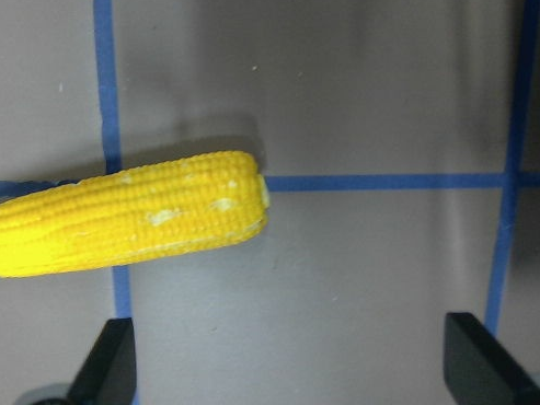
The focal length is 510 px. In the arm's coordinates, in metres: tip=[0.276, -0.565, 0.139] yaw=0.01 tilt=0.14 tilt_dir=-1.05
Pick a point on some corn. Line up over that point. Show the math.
Corn: pixel (205, 201)
Going straight down, the gripper lands at: (257, 209)
Error right in the image: about -0.027 m
Error up in the image: about 0.006 m
Image right, in the arm's axes = (cos(yaw), sin(yaw)) = (cos(0.01), sin(0.01)) = (1.000, 0.010)
Image up, in the arm's axes = (-sin(yaw), cos(yaw)) = (-0.010, 1.000)
Move = error right * image right + error up * image up = -0.027 * (1.000, 0.010) + 0.006 * (-0.010, 1.000) = (-0.027, 0.006) m
New position = tip + move = (0.276, -0.565) + (-0.027, 0.006) = (0.249, -0.559) m
Distance to move = sqrt((-0.027)^2 + 0.006^2) = 0.028 m
Lined up before the move (within 0.02 m)? 0.028 >= 0.02, so no
